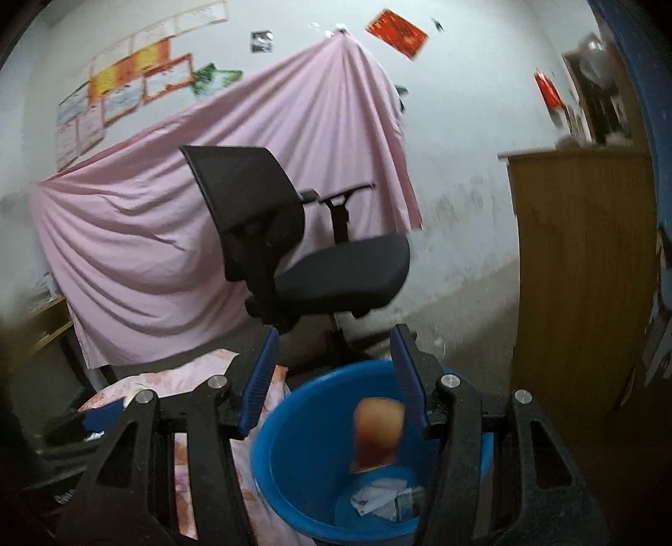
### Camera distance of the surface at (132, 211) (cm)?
roughly 85.0 cm

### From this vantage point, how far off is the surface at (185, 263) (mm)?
roughly 953 mm

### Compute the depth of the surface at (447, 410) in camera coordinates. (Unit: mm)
roughly 65 mm

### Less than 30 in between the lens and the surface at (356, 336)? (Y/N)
N

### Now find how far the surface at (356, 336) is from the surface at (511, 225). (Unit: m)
roughly 1.296 m

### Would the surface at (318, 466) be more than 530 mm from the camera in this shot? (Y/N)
N

